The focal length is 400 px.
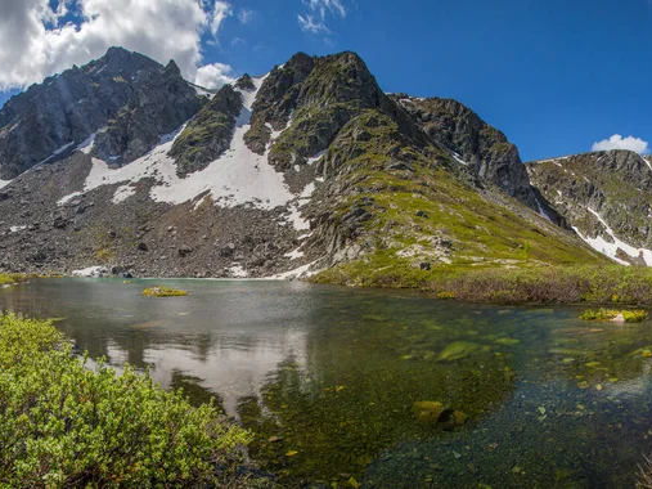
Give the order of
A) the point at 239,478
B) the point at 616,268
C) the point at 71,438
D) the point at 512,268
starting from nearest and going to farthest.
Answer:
the point at 71,438
the point at 239,478
the point at 616,268
the point at 512,268

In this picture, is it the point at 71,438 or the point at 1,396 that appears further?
the point at 1,396

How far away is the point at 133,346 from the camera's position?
2997 cm

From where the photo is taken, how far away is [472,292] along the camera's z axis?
187 feet

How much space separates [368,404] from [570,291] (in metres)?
43.4

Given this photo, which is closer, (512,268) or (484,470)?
(484,470)

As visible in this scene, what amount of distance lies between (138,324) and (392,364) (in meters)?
27.4

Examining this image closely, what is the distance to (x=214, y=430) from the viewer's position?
11.3 m

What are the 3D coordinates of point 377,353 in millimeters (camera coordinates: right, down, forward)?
(3428, 7293, 27055)

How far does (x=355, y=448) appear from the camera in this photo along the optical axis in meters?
13.7

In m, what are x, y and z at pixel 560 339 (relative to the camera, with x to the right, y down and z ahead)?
(17.15, 6.97, 29.77)

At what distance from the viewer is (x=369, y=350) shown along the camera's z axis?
27850 mm

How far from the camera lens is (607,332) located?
102ft

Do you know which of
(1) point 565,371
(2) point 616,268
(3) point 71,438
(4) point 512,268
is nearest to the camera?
(3) point 71,438

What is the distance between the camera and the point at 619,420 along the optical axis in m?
15.3

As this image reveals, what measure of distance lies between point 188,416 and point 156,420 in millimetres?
1250

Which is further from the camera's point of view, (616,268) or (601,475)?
(616,268)

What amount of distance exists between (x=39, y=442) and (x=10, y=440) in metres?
0.97

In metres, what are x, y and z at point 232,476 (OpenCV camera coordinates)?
(-2.54, 6.28, 10.92)

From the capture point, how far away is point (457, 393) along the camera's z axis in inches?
745

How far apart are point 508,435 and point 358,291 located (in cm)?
5944

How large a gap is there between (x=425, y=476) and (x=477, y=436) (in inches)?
138

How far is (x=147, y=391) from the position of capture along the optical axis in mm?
9451
